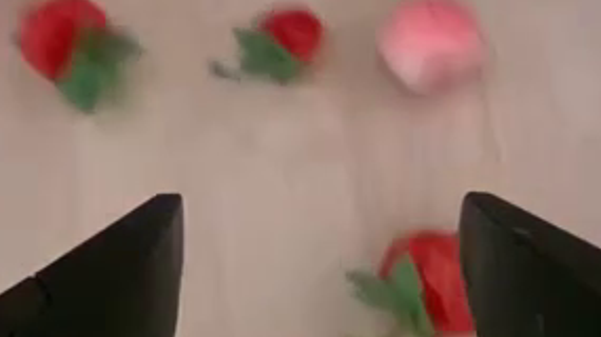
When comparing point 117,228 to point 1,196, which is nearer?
point 117,228

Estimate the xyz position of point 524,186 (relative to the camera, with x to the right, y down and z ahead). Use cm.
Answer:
(6.8, 0.5, 21.8)

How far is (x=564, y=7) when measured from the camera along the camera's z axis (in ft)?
0.751

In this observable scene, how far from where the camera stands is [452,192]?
22.0 centimetres

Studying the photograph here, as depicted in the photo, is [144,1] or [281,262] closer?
[281,262]

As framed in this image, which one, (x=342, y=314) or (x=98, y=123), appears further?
(x=98, y=123)

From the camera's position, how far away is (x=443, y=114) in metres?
0.226

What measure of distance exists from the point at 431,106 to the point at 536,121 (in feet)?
0.108

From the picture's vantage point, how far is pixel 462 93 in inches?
8.92

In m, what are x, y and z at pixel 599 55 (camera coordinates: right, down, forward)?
(0.096, -0.037, 0.224)

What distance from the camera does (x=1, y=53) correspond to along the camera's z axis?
247 mm

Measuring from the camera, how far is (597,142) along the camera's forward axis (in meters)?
0.219

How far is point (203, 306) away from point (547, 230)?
145 mm

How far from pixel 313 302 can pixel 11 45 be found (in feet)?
0.480

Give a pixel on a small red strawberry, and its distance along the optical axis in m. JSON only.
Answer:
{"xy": [283, 38], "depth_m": 0.216}

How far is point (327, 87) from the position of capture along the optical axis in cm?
23.2

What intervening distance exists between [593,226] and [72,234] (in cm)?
16.6

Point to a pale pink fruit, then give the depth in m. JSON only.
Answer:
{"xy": [431, 43], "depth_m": 0.203}

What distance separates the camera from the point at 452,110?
22.6cm
